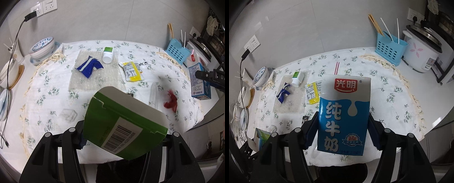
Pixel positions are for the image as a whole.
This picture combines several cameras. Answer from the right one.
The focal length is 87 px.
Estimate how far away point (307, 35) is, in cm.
35.3
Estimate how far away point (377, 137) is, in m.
0.067
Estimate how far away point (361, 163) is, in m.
0.202
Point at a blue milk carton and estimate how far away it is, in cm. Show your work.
Location: (344, 112)
Edges: (318, 113), (368, 117)
Size in pixels = sqrt((368 - 318)^2 + (117 - 113)^2) = 50 px
Real size ≈ 6.1 cm
Depth = focal length * real size / size in pixels = 87 * 6.1 / 50 = 10.6 cm
